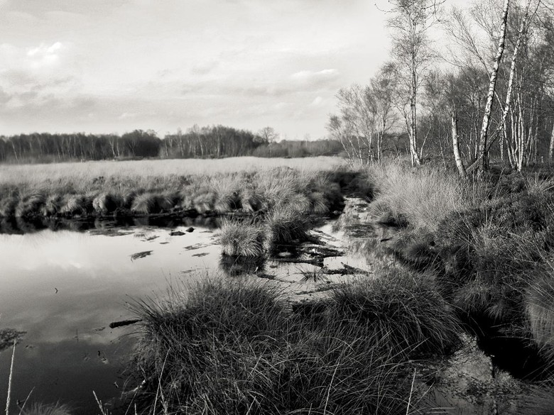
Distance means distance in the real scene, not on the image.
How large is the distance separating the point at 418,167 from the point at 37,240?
43.5 ft

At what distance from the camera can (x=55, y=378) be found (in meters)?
4.29

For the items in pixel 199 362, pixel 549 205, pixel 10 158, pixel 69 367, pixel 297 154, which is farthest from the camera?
pixel 297 154

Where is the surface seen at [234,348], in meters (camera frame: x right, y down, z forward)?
(-0.39, 1.30, 3.71)

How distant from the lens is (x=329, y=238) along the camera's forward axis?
1060 centimetres

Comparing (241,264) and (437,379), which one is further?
(241,264)

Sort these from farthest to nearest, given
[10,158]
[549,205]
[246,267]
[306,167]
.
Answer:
[10,158] → [306,167] → [246,267] → [549,205]

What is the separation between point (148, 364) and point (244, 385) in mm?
1644

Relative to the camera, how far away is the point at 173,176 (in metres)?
19.9

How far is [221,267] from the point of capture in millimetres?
8188

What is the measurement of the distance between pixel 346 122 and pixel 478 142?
1170cm

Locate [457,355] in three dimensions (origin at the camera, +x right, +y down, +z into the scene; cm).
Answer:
(203, 166, 454)

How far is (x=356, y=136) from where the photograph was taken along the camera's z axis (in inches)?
1534

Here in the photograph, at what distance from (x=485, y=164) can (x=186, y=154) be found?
50041 mm

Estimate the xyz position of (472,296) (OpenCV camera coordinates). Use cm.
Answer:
(278, 126, 572)

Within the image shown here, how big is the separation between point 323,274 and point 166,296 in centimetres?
282

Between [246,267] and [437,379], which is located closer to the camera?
[437,379]

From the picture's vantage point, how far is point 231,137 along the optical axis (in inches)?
2562

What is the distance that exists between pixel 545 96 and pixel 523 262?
51.9 feet

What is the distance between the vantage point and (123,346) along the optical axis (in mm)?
4906

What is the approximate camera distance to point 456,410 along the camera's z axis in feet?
11.8

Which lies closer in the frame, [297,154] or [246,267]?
[246,267]

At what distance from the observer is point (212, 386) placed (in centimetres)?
312
